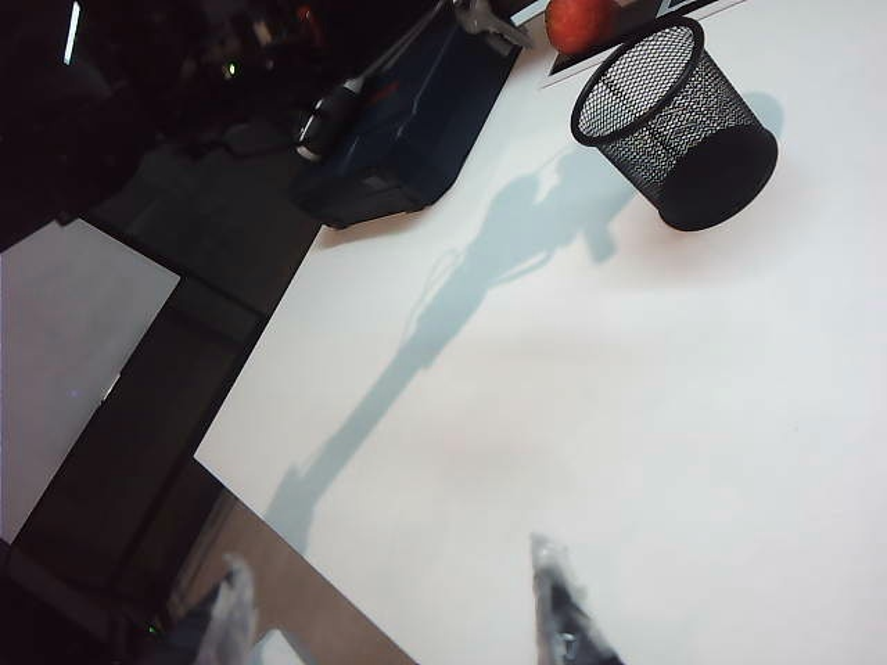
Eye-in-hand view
Query: how much do we shift the wrist sideways to center the fingers on the black basket at (663, 114)
[centimeters] Positive means right.
Result: 12.1
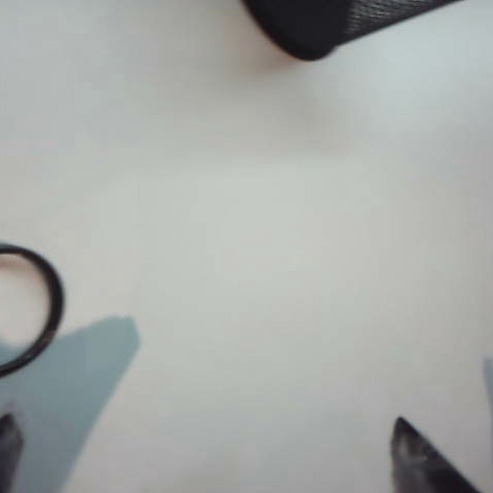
Query: how much do we shift the wrist sideways to center the fingers on the black basket at (306, 28)
[centimeters] Use signs: + is right.
Result: 3.4
